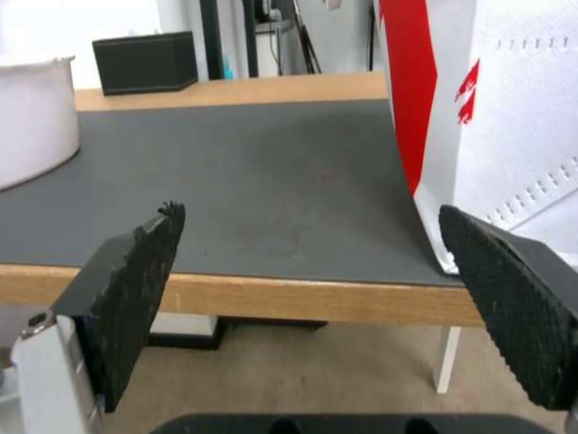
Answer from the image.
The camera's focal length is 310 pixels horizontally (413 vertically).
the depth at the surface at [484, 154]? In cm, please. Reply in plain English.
It's about 17.6 cm away.
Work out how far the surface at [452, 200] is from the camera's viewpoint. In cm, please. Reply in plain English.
Maybe 18.8 cm.
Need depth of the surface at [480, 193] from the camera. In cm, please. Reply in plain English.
Somewhere near 18.4 cm.
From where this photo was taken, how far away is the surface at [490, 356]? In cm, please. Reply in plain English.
113.4 cm or so.
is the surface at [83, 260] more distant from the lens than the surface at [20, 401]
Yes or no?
yes
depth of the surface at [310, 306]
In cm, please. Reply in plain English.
Its depth is about 21.6 cm.
